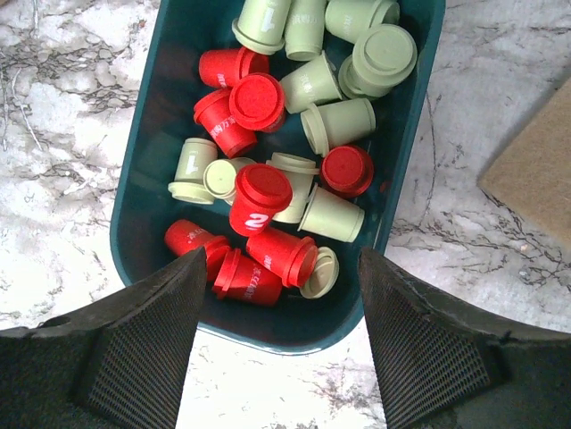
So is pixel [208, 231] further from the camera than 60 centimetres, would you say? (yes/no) no
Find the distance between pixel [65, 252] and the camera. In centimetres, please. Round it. 30 centimetres
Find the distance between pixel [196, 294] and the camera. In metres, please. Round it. 0.13 metres
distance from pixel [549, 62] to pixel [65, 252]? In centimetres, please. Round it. 40 centimetres
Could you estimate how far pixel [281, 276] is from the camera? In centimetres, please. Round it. 23 centimetres
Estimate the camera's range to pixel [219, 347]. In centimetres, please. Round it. 27 centimetres
